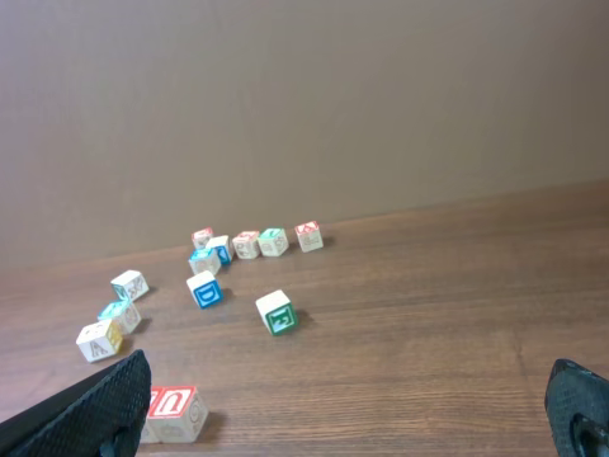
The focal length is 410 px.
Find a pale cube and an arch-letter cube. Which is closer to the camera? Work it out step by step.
Pale cube: pixel (131, 287), depth ≈ 55.0 cm
Arch-letter cube: pixel (97, 340), depth ≈ 43.6 cm
Comparison: 43.6 < 55.0
Closer to the camera: arch-letter cube
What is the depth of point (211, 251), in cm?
57.2
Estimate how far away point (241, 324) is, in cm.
45.1
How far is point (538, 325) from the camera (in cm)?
35.6
